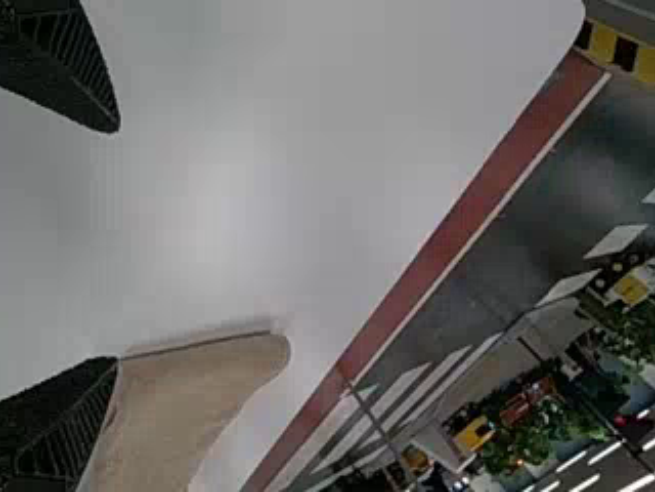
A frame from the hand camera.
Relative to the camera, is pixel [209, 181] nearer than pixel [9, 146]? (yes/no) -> no
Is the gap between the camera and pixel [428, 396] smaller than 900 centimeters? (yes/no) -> yes
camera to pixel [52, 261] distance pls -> Depth: 25.8 centimeters.
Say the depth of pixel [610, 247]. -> That's 603.8 centimeters.
